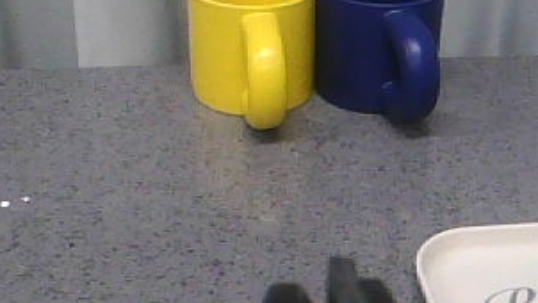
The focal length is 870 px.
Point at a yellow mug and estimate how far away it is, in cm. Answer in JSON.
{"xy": [252, 9], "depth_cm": 56.1}
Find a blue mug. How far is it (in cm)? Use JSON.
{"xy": [378, 9], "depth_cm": 56.7}
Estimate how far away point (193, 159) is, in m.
0.548
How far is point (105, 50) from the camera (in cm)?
66.2
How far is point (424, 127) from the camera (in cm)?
59.1
